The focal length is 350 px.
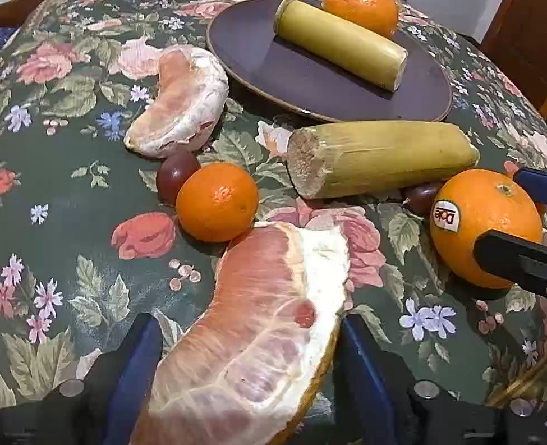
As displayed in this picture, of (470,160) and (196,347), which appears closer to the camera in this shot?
(196,347)

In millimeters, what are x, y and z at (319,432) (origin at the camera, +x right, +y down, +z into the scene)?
(17, 73, 104)

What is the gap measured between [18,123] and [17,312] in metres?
0.12

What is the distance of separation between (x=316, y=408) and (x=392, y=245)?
83mm

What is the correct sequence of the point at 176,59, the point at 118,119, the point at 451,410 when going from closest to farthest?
1. the point at 451,410
2. the point at 118,119
3. the point at 176,59

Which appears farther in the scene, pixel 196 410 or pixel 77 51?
pixel 77 51

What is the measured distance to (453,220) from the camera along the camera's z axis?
5.47 inches

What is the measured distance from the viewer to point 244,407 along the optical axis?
0.09 m

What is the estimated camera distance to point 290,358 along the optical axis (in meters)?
0.10

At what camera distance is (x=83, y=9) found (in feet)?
0.87

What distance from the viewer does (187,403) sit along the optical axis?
8.9cm

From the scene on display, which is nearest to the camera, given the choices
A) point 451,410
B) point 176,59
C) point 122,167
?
point 451,410

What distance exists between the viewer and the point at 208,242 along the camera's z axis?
142 millimetres

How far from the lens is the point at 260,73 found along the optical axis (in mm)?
217

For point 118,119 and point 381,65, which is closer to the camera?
point 118,119

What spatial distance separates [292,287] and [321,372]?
0.102ft

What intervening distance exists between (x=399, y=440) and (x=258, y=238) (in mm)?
92

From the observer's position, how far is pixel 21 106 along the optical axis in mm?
164

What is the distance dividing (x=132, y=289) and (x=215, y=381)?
52 mm

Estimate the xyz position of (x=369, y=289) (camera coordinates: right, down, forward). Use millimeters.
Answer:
(41, 28, 140)

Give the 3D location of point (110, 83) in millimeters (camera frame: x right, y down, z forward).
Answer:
(-104, -91, 193)

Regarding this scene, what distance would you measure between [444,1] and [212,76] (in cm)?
220.8

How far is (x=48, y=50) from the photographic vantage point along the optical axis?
19.6 cm
